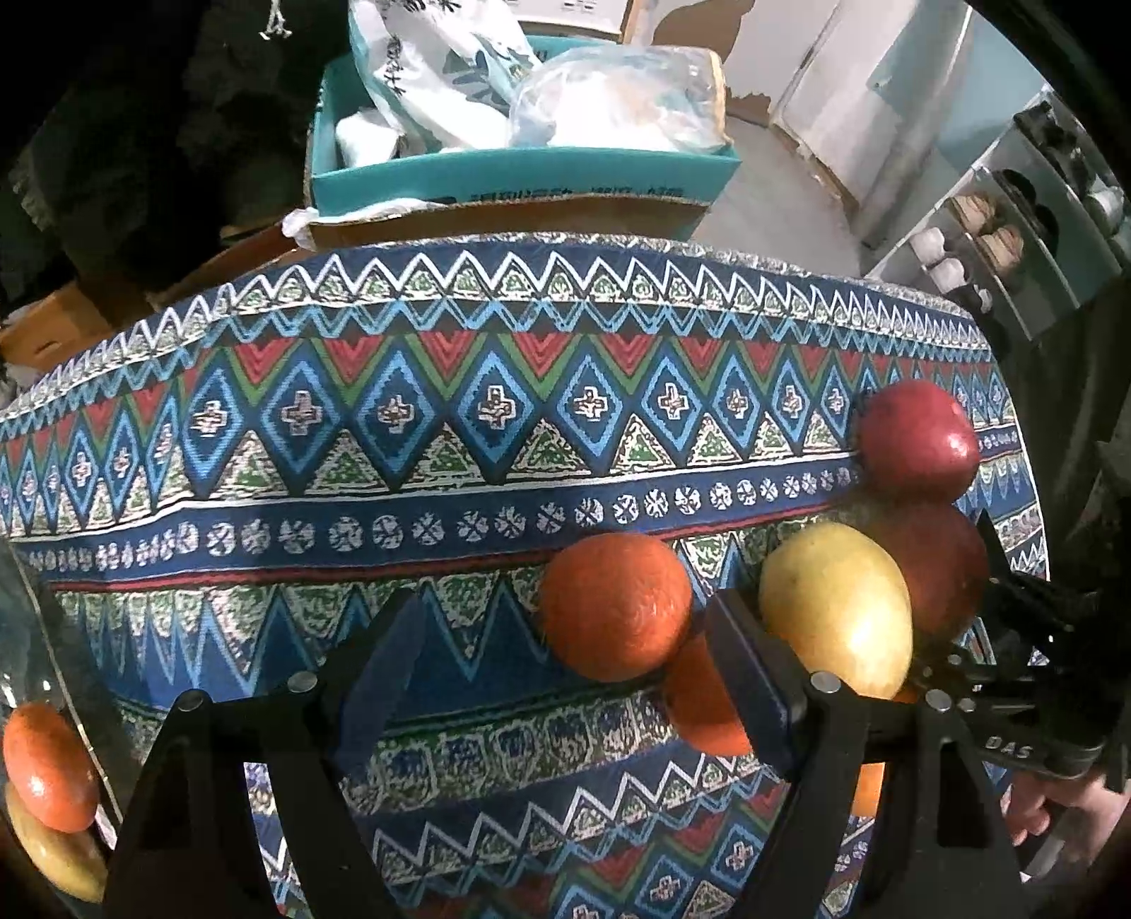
The orange at <614, 601> measures 0.043 metres across.
